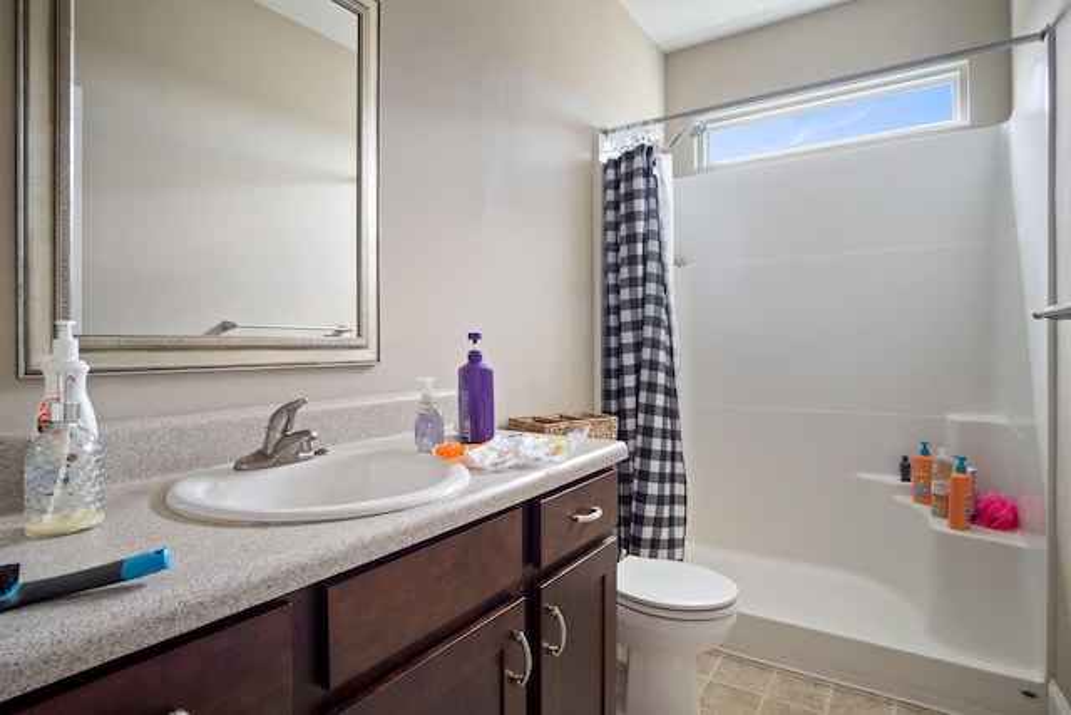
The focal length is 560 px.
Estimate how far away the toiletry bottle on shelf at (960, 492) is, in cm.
205.7
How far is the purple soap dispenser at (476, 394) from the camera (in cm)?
130.5
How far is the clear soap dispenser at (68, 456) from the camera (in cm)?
70.4
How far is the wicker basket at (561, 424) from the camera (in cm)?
181.0
